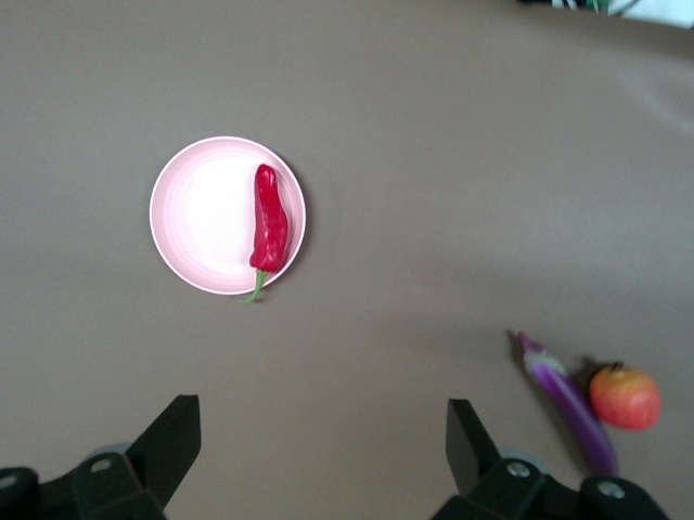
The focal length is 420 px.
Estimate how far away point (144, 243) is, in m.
0.56
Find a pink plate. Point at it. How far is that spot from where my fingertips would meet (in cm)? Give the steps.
Where the fingertips would meet: pixel (324, 423), depth ≈ 16.4 cm
Pink plate: pixel (206, 217), depth ≈ 55.1 cm
Ahead = object depth - fingertip depth = 55.1 - 16.4 = 38.7 cm
Right of the fingertips ≈ -17.9 cm
Down from the fingertips ≈ -12.5 cm
Straight-line distance = √(ahead² + right² + down²) = √(38.7² + (-17.9)² + (-12.5)²) = 44.4 cm
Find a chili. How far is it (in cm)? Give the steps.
Pixel: (268, 221)
Opposite edges: (254, 232), (287, 235)
Size in the image = √((287 - 254)² + (235 - 232)²) = 33 px
Actual size ≈ 4.0 cm
Distance = focal length × actual size / size in the image = 420 × 4.0 / 33 = 50.9 cm
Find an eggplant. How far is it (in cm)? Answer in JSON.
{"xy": [569, 395], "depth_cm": 53.3}
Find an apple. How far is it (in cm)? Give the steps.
Pixel: (625, 397)
Opposite edges: (620, 427), (629, 367)
Size in the image = √((629 - 620)² + (427 - 367)²) = 61 px
Actual size ≈ 7.6 cm
Distance = focal length × actual size / size in the image = 420 × 7.6 / 61 = 52.3 cm
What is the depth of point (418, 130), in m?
0.54
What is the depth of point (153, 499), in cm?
8.5
